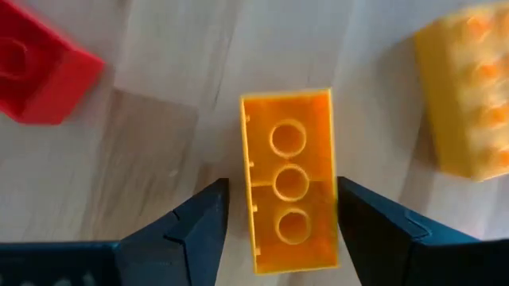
To reach the yellow block at pixel (469, 95), the hand has to go right.
The upturned orange block at pixel (290, 179) is located 0.016 m from the end effector's fingertips.
To grasp the red block at pixel (40, 75), the jaws have to slide left.
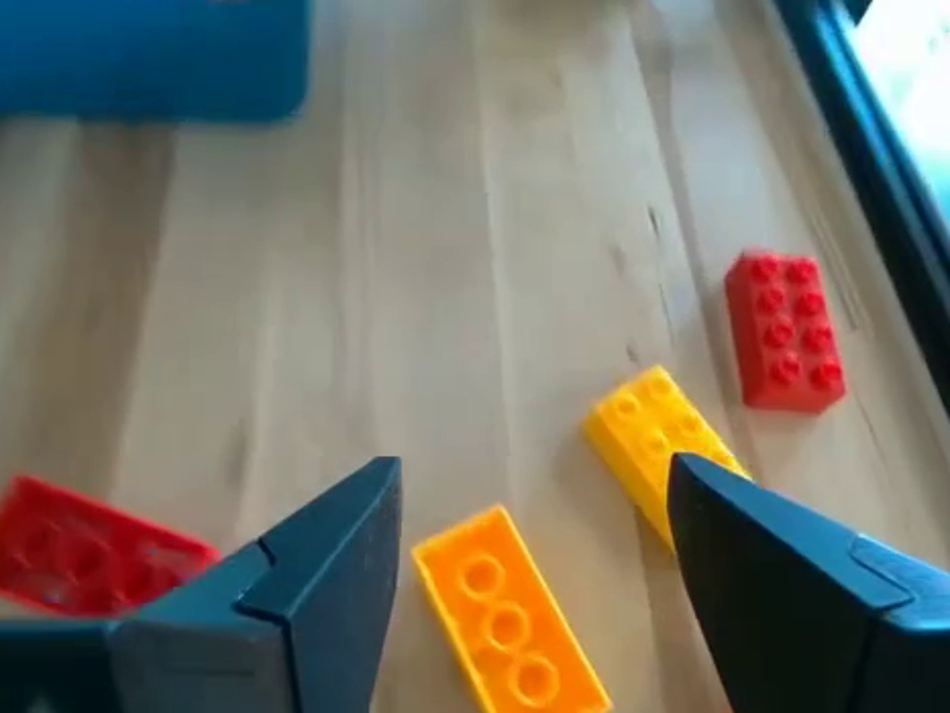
To reach the yellow block at pixel (655, 447), the hand has to go right.
The orange block at pixel (506, 616) is located 0.101 m from the end effector's fingertips.
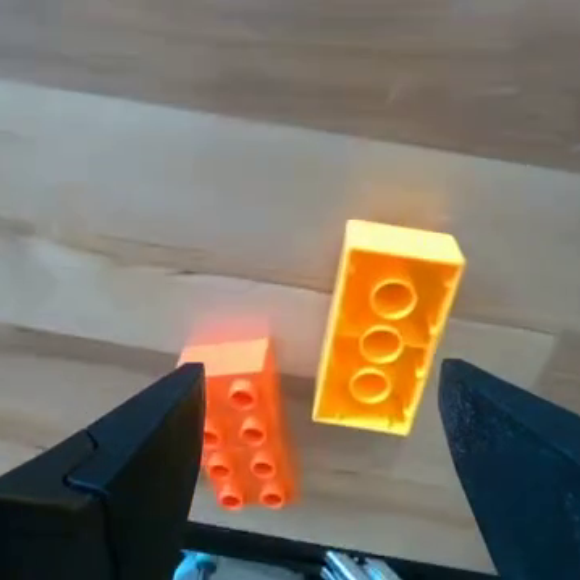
To reach the orange block at pixel (233, 424), the hand has to go left.
The yellow block at pixel (385, 328) is located 0.047 m from the end effector's fingertips.
